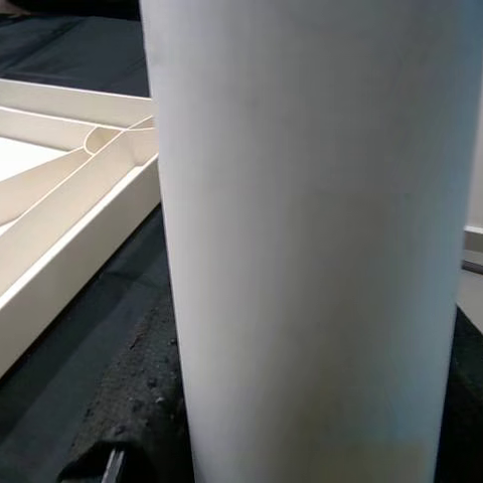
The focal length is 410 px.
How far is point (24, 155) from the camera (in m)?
0.35
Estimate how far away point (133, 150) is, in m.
0.29
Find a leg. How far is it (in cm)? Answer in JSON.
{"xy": [316, 253], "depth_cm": 5.3}
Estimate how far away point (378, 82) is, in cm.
4.7
